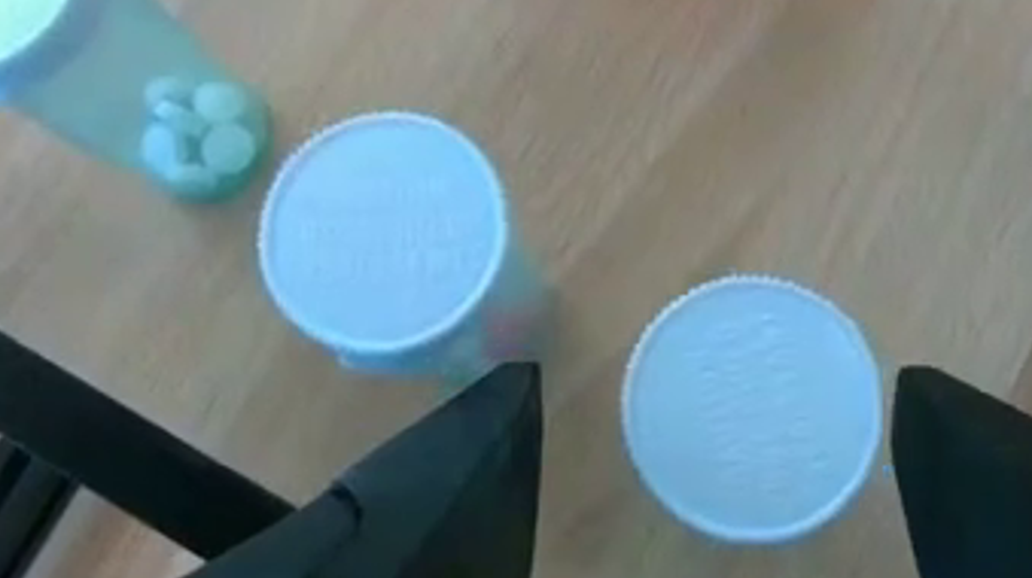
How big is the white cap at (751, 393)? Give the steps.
Real size ≈ 2.5 cm
Edges: (751, 278), (751, 543)
Size in the image = 543 - 278 = 265 px
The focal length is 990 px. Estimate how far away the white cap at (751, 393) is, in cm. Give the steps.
Depth = focal length × real size / size in the image = 990 × 2.5 / 265 = 9.3 cm
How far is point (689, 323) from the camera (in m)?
0.098
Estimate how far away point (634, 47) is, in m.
0.170
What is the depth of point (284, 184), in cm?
11.3
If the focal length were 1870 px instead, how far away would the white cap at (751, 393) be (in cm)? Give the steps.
Depth = focal length × real size / size in the image = 1870 × 2.5 / 265 = 17.6 cm
